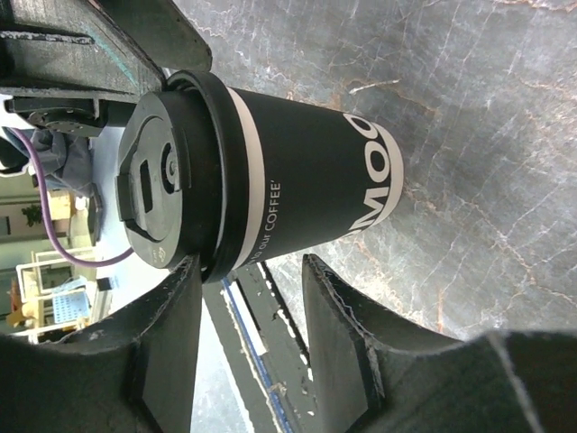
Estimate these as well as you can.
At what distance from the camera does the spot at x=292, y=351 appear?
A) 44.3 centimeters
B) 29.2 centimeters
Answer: B
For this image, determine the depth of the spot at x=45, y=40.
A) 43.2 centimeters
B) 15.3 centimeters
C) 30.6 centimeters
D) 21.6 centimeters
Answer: B
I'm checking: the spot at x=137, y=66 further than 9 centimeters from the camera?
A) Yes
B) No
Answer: A
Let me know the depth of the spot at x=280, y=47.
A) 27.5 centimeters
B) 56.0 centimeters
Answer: A
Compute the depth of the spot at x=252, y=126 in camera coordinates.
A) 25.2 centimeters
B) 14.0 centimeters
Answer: B
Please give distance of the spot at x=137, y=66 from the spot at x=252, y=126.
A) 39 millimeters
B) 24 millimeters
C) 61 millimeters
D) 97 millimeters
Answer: C
